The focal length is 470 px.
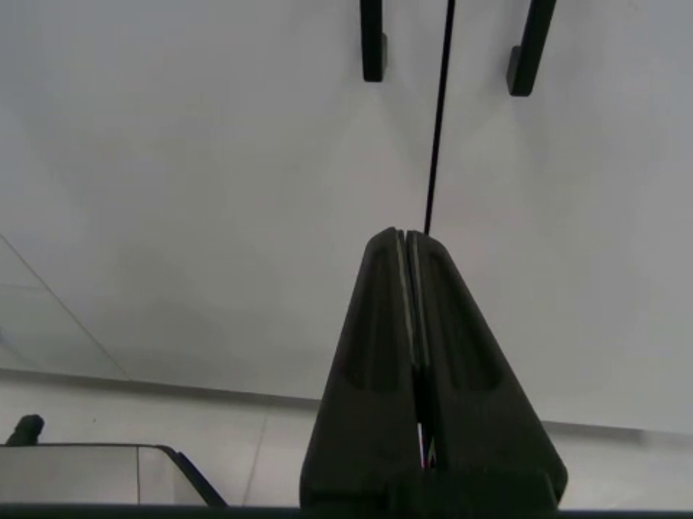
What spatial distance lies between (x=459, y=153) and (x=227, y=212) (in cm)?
18.9

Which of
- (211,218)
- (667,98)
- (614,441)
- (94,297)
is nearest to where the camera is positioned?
(667,98)

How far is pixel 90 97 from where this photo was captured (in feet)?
1.012

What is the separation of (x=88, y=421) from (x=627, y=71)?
83.9cm

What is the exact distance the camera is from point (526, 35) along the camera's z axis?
0.235 metres

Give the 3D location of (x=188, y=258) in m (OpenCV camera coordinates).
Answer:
(-0.144, -0.001, 0.441)

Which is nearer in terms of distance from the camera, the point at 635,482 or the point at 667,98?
the point at 667,98

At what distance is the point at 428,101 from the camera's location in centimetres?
28.5

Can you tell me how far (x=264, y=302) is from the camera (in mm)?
488

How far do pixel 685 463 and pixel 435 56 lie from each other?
28.62 inches

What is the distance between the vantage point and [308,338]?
0.542 m

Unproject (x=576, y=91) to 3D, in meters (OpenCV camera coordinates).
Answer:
(0.134, -0.098, 0.267)

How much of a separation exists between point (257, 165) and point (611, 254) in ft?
0.949

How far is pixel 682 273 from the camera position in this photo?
0.383 m

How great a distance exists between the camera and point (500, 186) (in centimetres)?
33.1

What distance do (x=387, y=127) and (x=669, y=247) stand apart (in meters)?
0.248

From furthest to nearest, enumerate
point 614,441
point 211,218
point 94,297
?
point 614,441 → point 94,297 → point 211,218

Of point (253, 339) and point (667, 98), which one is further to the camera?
point (253, 339)

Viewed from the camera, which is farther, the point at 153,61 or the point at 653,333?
the point at 653,333

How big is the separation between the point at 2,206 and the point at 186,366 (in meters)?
0.314

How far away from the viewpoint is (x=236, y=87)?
29.1cm

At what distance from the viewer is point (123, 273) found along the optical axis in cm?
47.4

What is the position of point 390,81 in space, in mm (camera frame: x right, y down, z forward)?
(26, -105, 277)
